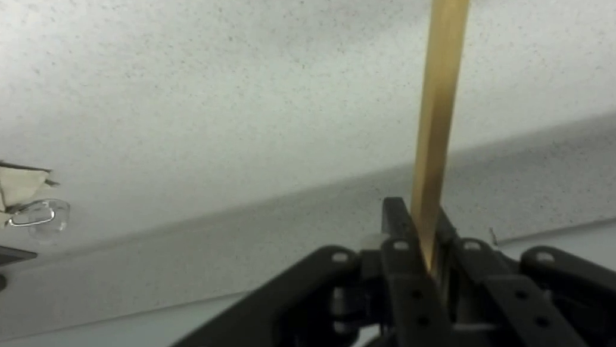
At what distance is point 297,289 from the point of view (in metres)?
0.11

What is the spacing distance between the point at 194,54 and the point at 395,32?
0.14 meters

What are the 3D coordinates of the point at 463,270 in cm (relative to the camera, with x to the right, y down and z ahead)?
(4.2, 2.6, 11.5)

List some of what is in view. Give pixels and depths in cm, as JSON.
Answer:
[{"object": "spatula", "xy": [442, 75], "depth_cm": 12.2}]

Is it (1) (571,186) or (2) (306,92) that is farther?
(1) (571,186)

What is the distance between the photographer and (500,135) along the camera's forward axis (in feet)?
1.46

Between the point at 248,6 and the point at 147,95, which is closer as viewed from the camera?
the point at 248,6

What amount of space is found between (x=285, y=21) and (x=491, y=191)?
0.32 meters

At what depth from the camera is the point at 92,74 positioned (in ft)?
0.98

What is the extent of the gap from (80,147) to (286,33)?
0.702 feet

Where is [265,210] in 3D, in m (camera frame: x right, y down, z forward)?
(-0.054, 0.046, 0.557)

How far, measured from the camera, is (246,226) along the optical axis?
1.868 feet

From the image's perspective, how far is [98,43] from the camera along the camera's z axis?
273mm

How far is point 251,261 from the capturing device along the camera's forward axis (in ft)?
1.81

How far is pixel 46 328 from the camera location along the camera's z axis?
2.101 ft

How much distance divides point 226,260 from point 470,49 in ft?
1.29

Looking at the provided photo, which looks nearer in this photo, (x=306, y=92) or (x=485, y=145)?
(x=306, y=92)

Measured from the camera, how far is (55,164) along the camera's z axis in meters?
0.40
